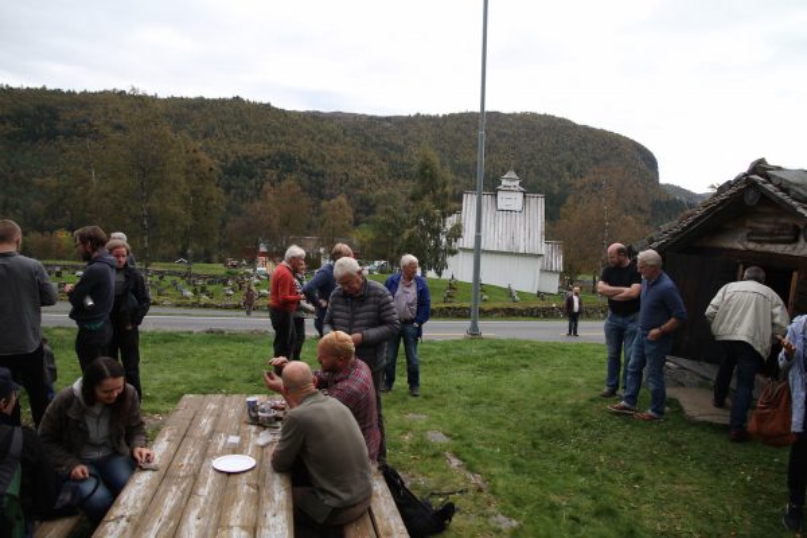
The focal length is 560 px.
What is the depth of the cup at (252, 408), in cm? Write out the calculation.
Edges: (251, 395), (252, 423)
True size ≈ 21.4 cm
Apparent size = √((252 - 251)² + (423 - 395)²) = 28 px
Depth = focal length · true size / apparent size = 560 · 21.4 / 28 = 428.0 cm
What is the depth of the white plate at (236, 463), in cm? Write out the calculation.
Edges: (211, 464), (256, 464)
True size ≈ 27.6 cm
Apparent size = 256 - 211 = 45 px
Depth = focal length · true size / apparent size = 560 · 27.6 / 45 = 343.5 cm
